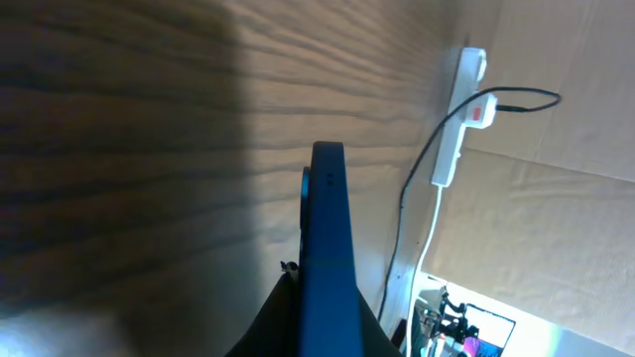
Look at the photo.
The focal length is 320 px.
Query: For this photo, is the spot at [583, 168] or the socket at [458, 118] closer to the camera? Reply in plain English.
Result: The nearer one is the socket at [458, 118].
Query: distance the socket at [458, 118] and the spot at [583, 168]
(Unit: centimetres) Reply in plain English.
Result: Around 50.4cm, point to point.
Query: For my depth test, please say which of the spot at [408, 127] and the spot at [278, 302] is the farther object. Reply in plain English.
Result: I think the spot at [408, 127].
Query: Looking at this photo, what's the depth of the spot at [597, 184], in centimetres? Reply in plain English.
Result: 73.7cm.
